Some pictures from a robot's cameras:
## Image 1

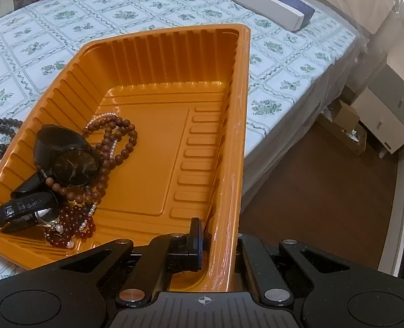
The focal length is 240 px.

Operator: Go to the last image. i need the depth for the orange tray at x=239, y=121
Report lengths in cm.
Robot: 13.8 centimeters
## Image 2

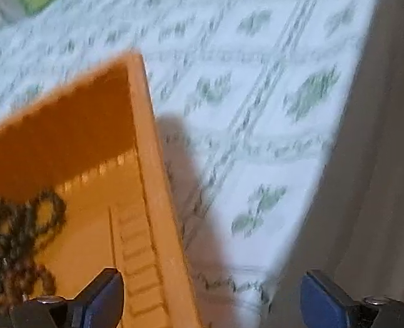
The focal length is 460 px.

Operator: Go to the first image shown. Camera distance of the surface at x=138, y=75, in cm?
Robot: 28.0 centimeters
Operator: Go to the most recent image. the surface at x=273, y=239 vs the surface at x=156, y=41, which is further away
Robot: the surface at x=156, y=41
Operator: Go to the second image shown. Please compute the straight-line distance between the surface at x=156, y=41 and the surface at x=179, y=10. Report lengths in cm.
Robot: 6.4 centimeters
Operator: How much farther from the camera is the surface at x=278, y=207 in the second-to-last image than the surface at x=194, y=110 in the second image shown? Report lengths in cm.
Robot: 53.1 centimeters
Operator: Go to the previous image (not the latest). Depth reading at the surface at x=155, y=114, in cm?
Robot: 25.3 centimeters
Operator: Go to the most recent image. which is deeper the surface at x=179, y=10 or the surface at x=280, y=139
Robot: the surface at x=179, y=10
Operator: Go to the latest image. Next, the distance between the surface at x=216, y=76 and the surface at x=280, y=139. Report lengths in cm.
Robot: 10.4 centimeters
